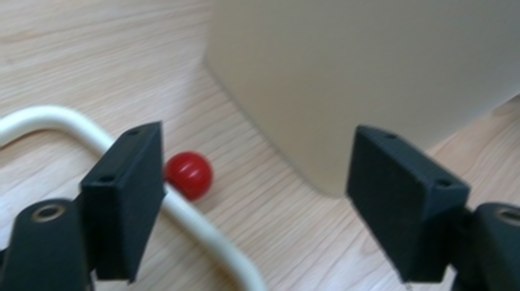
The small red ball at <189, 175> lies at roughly 6.3 inches from the camera.
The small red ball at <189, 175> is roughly 0.9 inches across.
